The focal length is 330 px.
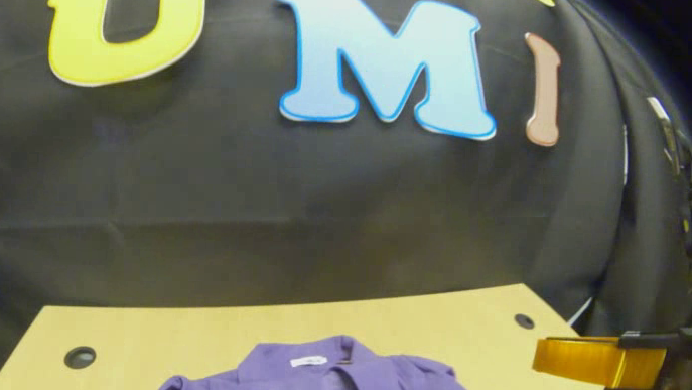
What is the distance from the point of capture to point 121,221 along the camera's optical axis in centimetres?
46.0

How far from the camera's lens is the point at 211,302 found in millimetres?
541

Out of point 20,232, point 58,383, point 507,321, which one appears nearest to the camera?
point 58,383

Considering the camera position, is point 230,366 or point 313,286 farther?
point 313,286

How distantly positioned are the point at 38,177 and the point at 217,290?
0.440 meters

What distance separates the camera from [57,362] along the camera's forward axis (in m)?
0.283

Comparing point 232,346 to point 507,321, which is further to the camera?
point 507,321

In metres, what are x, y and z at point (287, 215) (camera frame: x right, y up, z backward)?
(-0.100, -0.039, -0.547)

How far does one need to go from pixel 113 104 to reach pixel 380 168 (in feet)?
1.548

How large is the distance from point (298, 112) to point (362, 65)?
146mm

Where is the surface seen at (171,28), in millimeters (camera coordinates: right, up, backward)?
(-251, 347, -432)

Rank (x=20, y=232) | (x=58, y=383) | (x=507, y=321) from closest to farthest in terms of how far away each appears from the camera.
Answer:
1. (x=58, y=383)
2. (x=20, y=232)
3. (x=507, y=321)

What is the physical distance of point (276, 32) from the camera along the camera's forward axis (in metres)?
0.482

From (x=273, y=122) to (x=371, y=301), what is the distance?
437 mm

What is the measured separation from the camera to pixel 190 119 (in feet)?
1.562

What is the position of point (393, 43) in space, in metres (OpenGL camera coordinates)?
(0.107, 0.305, -0.517)

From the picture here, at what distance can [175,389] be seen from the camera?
30.0 cm

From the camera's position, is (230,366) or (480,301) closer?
(230,366)

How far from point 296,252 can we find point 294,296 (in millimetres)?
108

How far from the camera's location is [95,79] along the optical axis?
1.334ft

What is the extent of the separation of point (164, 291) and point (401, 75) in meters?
0.628

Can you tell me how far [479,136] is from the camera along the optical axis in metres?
0.613

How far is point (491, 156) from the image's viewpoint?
2.121 ft
